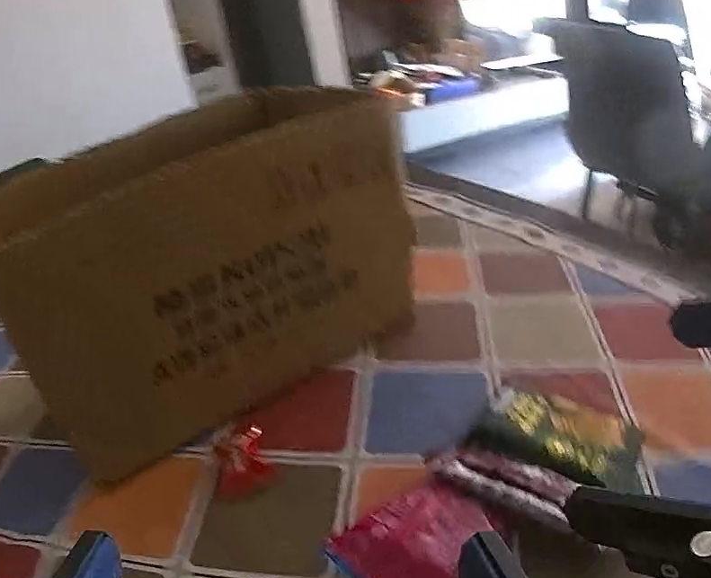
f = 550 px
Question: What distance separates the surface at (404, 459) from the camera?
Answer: 271 mm.

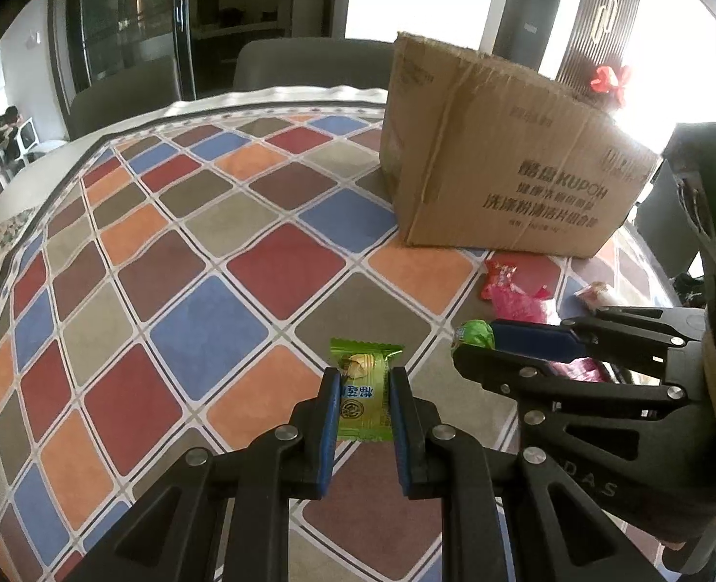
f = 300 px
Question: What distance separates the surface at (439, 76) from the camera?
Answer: 135 mm.

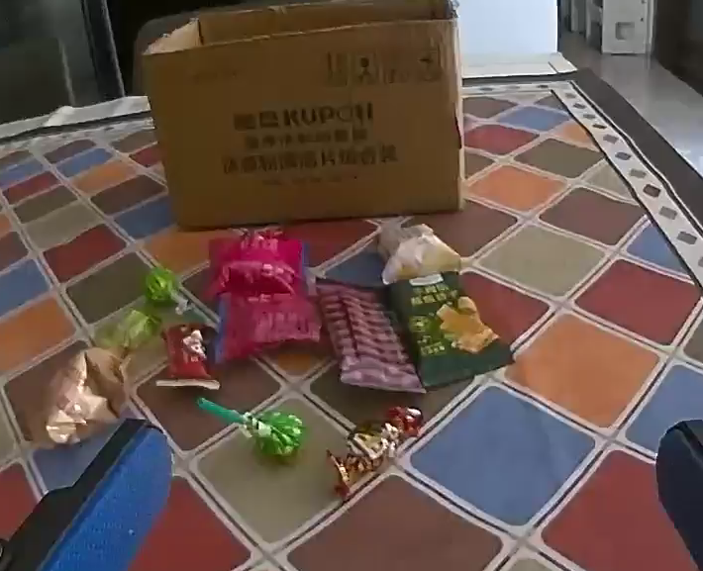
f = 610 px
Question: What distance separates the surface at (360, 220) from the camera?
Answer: 474 mm.

